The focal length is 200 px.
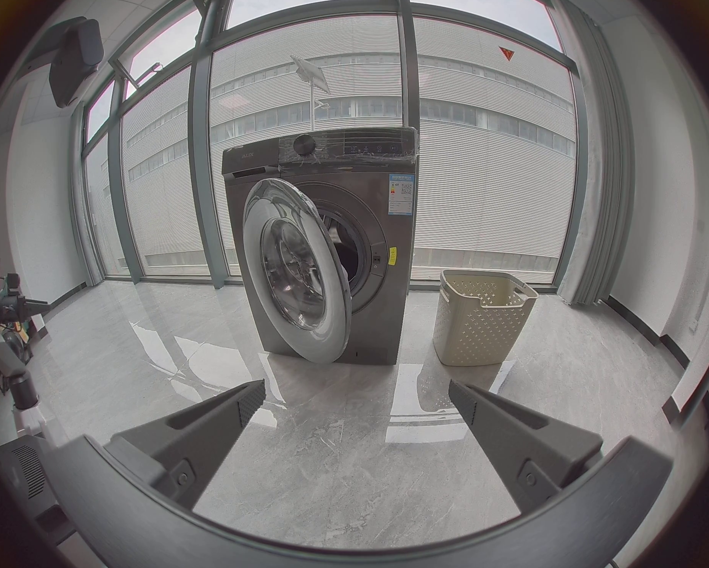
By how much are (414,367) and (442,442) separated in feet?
1.075

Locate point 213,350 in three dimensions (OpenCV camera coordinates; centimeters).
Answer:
(-70.1, 33.2, 82.7)

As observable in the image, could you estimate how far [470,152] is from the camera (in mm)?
960

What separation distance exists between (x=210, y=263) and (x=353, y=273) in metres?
1.354

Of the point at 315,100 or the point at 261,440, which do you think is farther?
the point at 315,100

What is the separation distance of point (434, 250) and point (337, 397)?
1088 millimetres

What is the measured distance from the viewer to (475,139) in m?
0.914

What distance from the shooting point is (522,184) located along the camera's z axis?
1.001m

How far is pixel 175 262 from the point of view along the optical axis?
155.6cm

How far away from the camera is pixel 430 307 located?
3.897ft

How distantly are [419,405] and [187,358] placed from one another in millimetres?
1063

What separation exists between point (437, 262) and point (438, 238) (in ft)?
0.559

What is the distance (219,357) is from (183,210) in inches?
54.83

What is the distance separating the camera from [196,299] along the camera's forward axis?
127.6cm

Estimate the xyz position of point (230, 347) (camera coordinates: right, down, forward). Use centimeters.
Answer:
(-61.0, 31.7, 85.5)

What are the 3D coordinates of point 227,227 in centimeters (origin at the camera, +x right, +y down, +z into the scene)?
(-100.7, -44.7, 137.7)

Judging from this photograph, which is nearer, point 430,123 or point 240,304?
point 430,123

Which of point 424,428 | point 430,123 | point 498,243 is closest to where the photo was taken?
point 424,428

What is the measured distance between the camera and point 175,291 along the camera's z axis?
140.3 cm

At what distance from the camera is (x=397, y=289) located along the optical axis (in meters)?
0.616

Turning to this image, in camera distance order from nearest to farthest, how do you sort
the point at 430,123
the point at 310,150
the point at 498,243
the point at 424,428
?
the point at 310,150 < the point at 424,428 < the point at 430,123 < the point at 498,243

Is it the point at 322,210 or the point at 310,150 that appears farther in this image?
the point at 322,210

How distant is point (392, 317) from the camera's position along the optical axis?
2.174 feet
